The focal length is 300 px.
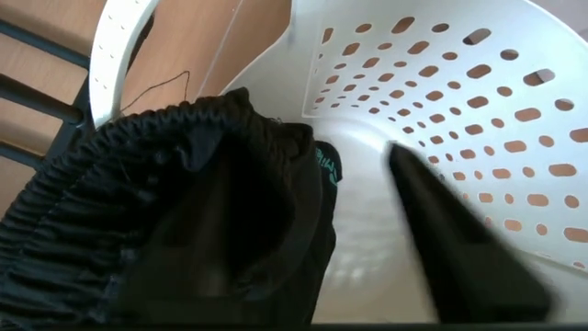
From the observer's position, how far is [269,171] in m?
0.132

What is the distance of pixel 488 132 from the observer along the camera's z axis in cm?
35.7

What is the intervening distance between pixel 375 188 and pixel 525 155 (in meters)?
0.221

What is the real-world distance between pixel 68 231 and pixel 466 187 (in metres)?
0.463

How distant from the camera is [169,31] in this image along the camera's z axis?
491mm

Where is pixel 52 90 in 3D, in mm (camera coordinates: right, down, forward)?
(-370, -116, 457)

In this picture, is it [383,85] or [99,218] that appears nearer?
[99,218]

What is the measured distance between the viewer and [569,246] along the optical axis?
31.2cm

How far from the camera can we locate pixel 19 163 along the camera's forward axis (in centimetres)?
44.1

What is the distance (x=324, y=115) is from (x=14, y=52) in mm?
483

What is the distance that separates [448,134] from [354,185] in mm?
169

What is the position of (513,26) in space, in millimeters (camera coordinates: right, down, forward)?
(178, -113, 240)

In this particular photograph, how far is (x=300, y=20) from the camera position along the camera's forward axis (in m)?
0.190

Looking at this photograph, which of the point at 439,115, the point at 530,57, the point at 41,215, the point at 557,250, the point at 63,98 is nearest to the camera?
the point at 41,215

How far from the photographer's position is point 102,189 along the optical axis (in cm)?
12.5

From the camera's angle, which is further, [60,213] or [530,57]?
[530,57]

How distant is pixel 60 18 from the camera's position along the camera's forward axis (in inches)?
18.31

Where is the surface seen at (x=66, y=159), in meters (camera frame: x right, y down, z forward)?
(-0.088, -0.003, 0.116)

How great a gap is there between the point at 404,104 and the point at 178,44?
37.0 cm

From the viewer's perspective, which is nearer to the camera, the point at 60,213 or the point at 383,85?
the point at 60,213

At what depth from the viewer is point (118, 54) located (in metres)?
0.101

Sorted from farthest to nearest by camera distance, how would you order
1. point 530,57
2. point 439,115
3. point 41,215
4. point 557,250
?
point 439,115 → point 557,250 → point 530,57 → point 41,215

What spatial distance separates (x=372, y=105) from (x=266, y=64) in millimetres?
252
